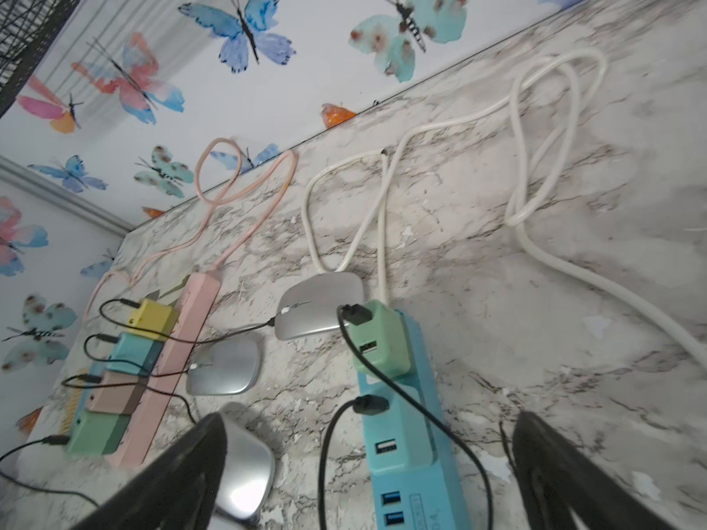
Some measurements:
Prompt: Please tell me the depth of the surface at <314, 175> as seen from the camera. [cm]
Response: 42.8 cm

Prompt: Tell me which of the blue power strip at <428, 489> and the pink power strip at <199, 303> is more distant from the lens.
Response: the pink power strip

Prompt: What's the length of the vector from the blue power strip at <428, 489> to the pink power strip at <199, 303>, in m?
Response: 0.362 m

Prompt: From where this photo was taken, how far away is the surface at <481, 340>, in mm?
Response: 215 mm

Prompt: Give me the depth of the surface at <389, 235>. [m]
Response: 0.307 m

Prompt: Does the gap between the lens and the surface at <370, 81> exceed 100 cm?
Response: no

